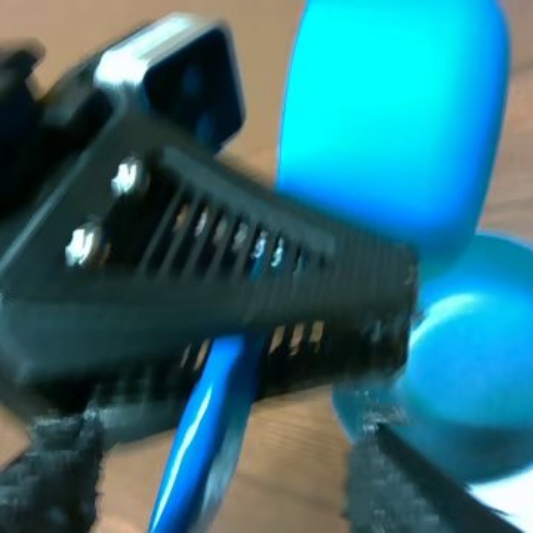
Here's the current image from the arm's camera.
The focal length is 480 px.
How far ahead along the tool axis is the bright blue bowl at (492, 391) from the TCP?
19.4cm ahead.
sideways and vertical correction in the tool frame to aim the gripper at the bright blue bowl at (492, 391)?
Go 17.8cm to the right and 14.6cm down.
